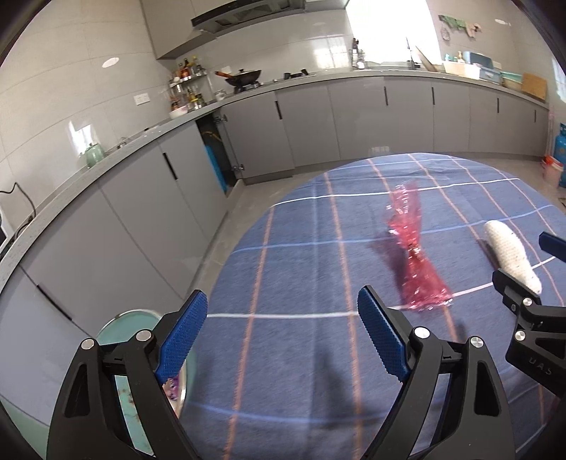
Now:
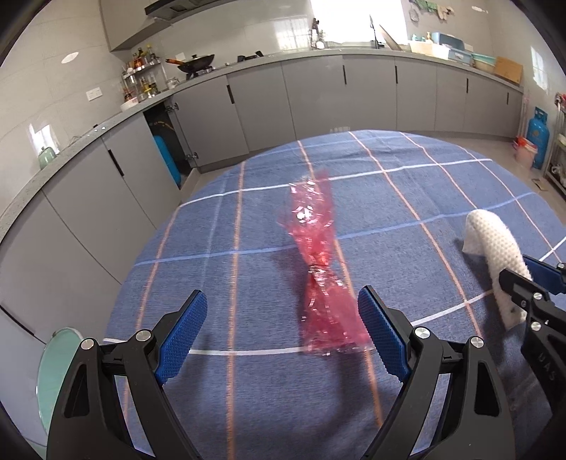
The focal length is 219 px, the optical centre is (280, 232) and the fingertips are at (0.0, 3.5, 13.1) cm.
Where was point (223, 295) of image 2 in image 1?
[337, 271]
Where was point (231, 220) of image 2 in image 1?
[330, 218]
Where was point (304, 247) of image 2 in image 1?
[402, 234]
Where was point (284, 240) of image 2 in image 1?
[376, 234]
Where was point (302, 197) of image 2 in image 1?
[400, 199]
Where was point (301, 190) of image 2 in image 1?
[398, 194]
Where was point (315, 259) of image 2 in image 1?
[411, 241]
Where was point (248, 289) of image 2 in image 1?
[356, 268]
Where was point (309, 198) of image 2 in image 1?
[405, 200]
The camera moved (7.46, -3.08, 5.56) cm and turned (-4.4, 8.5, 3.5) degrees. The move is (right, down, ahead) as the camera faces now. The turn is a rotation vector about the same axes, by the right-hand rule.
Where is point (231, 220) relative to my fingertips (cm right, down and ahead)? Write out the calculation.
Match in image 1: (330, 218)
Lens distortion: small
Corrected for the turn = (330, 218) rotated by (4.4, -8.5, -3.5) degrees = (296, 199)
Parallax in x = 296 − 231 = 65 px
Pixels from centre = 296 − 280 = 16 px
Depth = (focal length × move right − pixels from centre × move ahead) / parallax = (219 × 7.46 − 16 × 5.56) / 65 = (1633.74 − 88.96) / 65 = 1544.78 / 65 = 23.8 cm
Right of the camera = (x − centre x) × depth / focal length = (231 − 280) × 23.8 / 219 = -5.3 cm
Down from the camera = (y − centre y) × depth / focal length = (220 − 232) × 23.8 / 219 = -1.3 cm
From the fingertips = (right, down, depth) − fingertips = (-5.3, -1.3, 23.8) − (0.0, 3.5, 13.1) = (-5.3, -4.8, 10.7) cm
Between the fingers? no
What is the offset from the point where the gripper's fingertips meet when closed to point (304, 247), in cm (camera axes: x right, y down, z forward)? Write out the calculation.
Match in image 1: (402, 234)
Lens distortion: too large to triangulate
Estimated depth ≈ 14.8 cm
Right of the camera = (x − centre x) × depth / focal length = (304 − 280) × 14.8 / 219 = 1.6 cm
Down from the camera = (y − centre y) × depth / focal length = (247 − 232) × 14.8 / 219 = 1.0 cm
From the fingertips = (right, down, depth) − fingertips = (1.6, 1.0, 14.8) − (0.0, 3.5, 13.1) = (1.6, -2.5, 1.7) cm
Between the fingers? no
